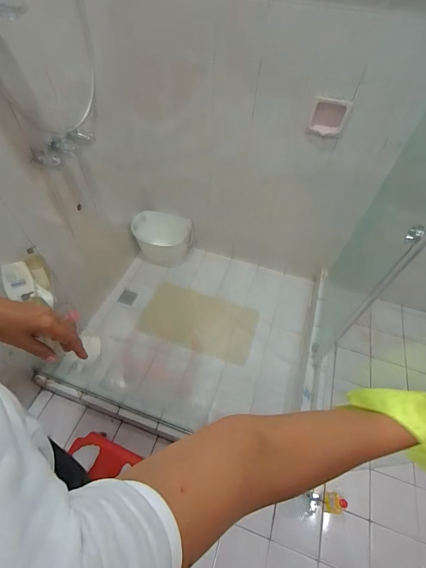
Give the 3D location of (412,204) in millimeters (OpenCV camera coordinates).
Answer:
(1046, -418, 1476)

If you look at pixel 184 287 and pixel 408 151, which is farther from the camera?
pixel 184 287

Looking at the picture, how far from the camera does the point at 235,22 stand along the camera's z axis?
1.190 m

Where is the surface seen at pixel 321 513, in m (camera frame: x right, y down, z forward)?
(0.500, 1.053, 1.301)

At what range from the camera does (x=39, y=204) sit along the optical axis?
115.2 centimetres

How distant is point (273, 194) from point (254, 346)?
101.7cm

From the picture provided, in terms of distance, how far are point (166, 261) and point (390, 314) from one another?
5.529 ft

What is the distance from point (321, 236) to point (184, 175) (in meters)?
1.001

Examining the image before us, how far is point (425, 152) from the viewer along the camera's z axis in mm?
1263

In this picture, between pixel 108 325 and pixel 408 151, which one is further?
pixel 108 325

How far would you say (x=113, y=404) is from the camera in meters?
1.433

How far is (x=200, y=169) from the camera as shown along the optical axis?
5.848 feet

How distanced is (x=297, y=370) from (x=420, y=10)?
167.0 centimetres

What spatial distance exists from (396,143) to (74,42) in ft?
4.704

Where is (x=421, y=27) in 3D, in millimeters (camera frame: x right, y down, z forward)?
(750, -923, 1012)

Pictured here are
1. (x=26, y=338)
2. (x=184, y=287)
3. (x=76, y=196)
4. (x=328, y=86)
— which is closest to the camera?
(x=26, y=338)

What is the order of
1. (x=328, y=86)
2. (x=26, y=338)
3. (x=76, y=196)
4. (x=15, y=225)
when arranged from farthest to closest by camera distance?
1. (x=76, y=196)
2. (x=328, y=86)
3. (x=15, y=225)
4. (x=26, y=338)

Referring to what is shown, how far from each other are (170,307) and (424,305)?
176.6 cm

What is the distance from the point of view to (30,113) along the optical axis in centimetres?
102.5

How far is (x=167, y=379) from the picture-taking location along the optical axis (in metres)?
1.572

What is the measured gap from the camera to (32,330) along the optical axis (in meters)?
0.385

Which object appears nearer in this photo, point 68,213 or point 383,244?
point 68,213

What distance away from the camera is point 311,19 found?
1082 mm
